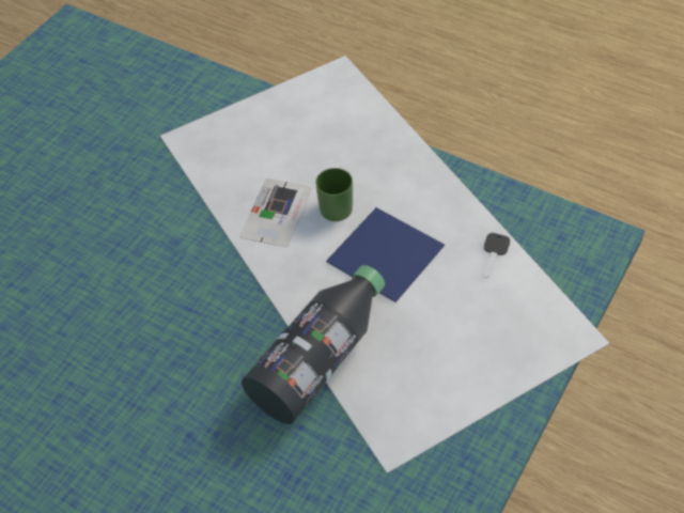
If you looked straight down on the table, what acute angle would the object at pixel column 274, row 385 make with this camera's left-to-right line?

54°

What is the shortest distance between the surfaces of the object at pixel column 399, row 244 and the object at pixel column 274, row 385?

1.3 cm

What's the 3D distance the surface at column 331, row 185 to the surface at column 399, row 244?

9.9 cm

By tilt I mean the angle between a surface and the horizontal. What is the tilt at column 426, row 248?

0°

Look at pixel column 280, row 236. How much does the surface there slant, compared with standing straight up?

90°

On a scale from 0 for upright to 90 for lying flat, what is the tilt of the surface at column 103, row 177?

90°

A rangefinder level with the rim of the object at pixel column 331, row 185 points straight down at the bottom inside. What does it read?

4.1 cm

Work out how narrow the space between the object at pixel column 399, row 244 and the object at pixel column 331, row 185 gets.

1.7 cm

